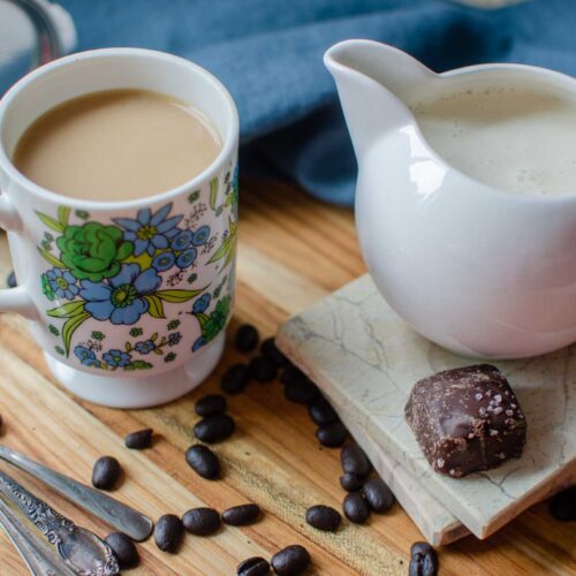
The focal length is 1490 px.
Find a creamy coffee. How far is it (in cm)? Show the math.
Position in the image: (116, 145)
Edges: (13, 157), (218, 138)
Size in pixels = √((218 − 13)² + (157 − 138)²) = 206 px
True size ≈ 6.2 cm
Depth = focal length × true size ÷ size in pixels = 1490 × 6.2 ÷ 206 = 44.8 cm
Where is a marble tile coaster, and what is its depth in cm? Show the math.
Position in the image: (406, 487)
Edges: (320, 385), (453, 540)
Size in pixels = √((453 − 320)² + (540 − 385)²) = 204 px
True size ≈ 6.1 cm
Depth = focal length × true size ÷ size in pixels = 1490 × 6.1 ÷ 204 = 44.6 cm
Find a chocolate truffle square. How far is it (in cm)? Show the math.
Position in the image: (467, 419)
Edges: (408, 401), (525, 439)
Size in pixels = √((525 − 408)² + (439 − 401)²) = 123 px
True size ≈ 3.6 cm
Depth = focal length × true size ÷ size in pixels = 1490 × 3.6 ÷ 123 = 43.6 cm
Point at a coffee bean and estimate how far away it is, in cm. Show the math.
Position in the image: (241, 515)
Edges: (222, 518), (259, 512)
Size in pixels = √((259 − 222)² + (518 − 512)²) = 37 px
True size ≈ 1.1 cm
Depth = focal length × true size ÷ size in pixels = 1490 × 1.1 ÷ 37 = 44.3 cm
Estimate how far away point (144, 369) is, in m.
0.459
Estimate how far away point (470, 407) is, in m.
0.434
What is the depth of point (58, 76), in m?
0.451
